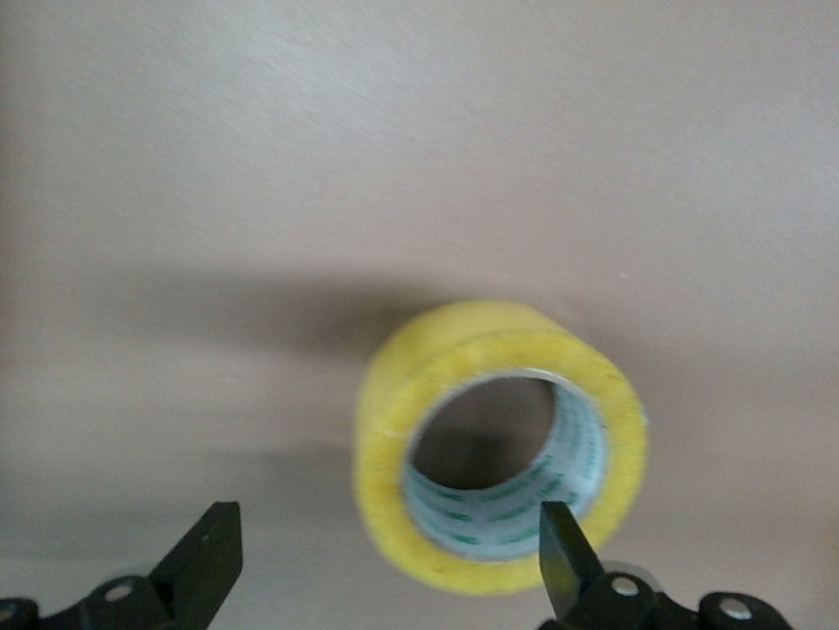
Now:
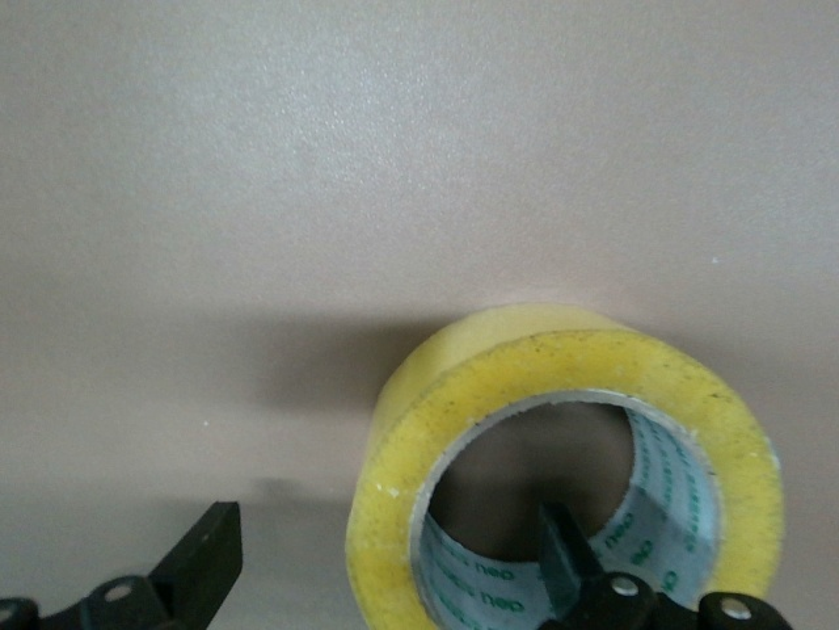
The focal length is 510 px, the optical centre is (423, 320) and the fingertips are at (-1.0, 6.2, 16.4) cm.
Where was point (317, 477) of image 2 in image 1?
[322, 413]
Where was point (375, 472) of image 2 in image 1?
[379, 420]
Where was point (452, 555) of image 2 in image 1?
[422, 483]
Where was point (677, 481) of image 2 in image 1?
[580, 431]
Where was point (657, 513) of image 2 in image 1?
[566, 454]
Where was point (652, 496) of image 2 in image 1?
[563, 442]
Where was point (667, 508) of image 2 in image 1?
[573, 450]
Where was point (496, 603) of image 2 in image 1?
[451, 515]
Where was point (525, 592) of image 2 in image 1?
[470, 509]
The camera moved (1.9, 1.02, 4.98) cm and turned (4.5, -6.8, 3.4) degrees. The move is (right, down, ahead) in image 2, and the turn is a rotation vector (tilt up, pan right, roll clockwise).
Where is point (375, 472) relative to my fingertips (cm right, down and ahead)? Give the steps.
Match in image 1: (379, 420)
Lens distortion: small
Without the rotation = (379, 420) rotated by (-4.5, 6.8, -3.4) degrees = (447, 463)
Parallax in x = 447 - 375 = 72 px
Pixels from centre = 447 - 423 = 24 px
Depth = (focal length · move right - pixels from centre · move ahead) / parallax = (510 · 1.9 - 24 · 4.98) / 72 = (969 - 119.52) / 72 = 849.48 / 72 = 11.8 cm
Right of the camera = (x - centre x) · depth / focal length = (375 - 423) · 11.8 / 510 = -1.1 cm
Down from the camera = (y - centre y) · depth / focal length = (472 - 320) · 11.8 / 510 = 3.5 cm
From the fingertips = (right, down, depth) - fingertips = (-1.1, 3.5, 11.8) - (-1.0, 6.2, 16.4) = (-0.1, -2.7, -4.6) cm
Between the fingers? no
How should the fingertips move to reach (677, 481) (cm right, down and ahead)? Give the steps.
Match in image 1: (580, 431)
Lens distortion: small
Without the rotation = (580, 431) rotated by (-4.5, 6.8, -3.4) degrees = (661, 468)
Parallax in x = 661 - 677 = -16 px
Pixels from centre = 661 - 423 = 238 px
Depth = (focal length · move right - pixels from centre · move ahead) / parallax = (510 · 1.9 - 238 · 4.98) / (-16) = (969 - 1185.24) / (-16) = -216.24 / (-16) = 13.5 cm
Right of the camera = (x - centre x) · depth / focal length = (677 - 423) · 13.5 / 510 = 6.7 cm
Down from the camera = (y - centre y) · depth / focal length = (481 - 320) · 13.5 / 510 = 4.3 cm
From the fingertips = (right, down, depth) - fingertips = (6.7, 4.3, 13.5) - (-1.0, 6.2, 16.4) = (7.7, -1.9, -2.9) cm
Between the fingers? no
